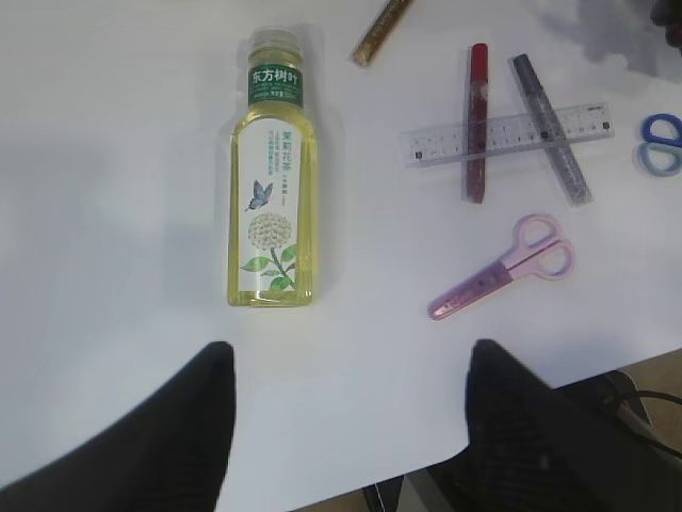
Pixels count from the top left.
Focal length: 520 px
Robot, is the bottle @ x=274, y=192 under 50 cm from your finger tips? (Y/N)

Y

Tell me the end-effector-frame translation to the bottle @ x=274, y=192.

4.9 cm left, 2.5 cm down and 23.9 cm forward

